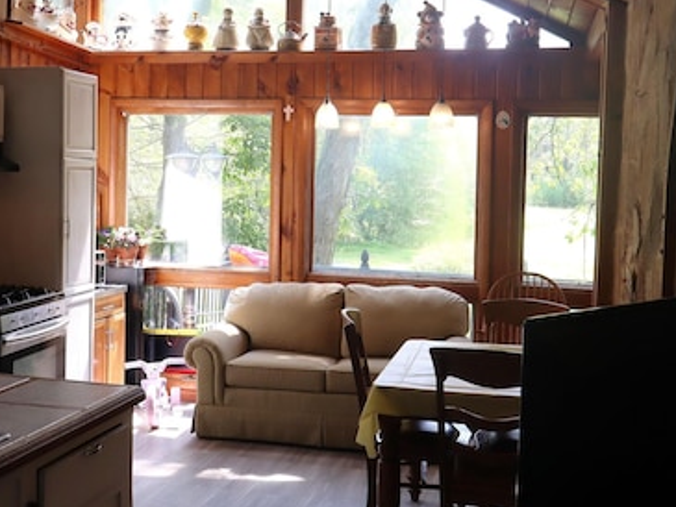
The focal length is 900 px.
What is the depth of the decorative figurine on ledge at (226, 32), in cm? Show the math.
Endpoints: (226, 7), (226, 51)
Real size ≈ 30.0 cm
Apparent size = 51 − 7 = 44 px
Distance = focal length × real size / apparent size = 900 × 30.0 / 44 = 613.6 cm
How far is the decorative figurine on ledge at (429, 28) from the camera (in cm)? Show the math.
Endpoints: (428, 0), (428, 50)
Real size ≈ 32.5 cm
Apparent size = 50 − 0 = 50 px
Distance = focal length × real size / apparent size = 900 × 32.5 / 50 = 585.0 cm
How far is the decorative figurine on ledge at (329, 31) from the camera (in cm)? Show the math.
Endpoints: (327, 12), (327, 51)
Real size ≈ 26.7 cm
Apparent size = 51 − 12 = 39 px
Distance = focal length × real size / apparent size = 900 × 26.7 / 39 = 616.2 cm
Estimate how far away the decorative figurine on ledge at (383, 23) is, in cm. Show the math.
Endpoints: (383, 2), (383, 50)
Real size ≈ 32.1 cm
Apparent size = 50 − 2 = 48 px
Distance = focal length × real size / apparent size = 900 × 32.1 / 48 = 601.9 cm
